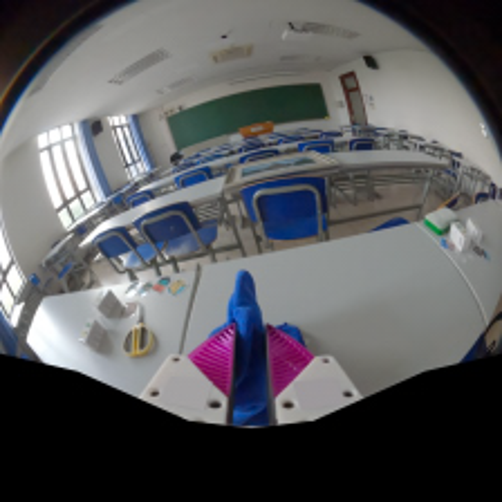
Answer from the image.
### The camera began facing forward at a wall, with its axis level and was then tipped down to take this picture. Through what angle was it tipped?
35 deg.

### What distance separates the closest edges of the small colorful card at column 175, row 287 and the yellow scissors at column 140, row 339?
8 cm.

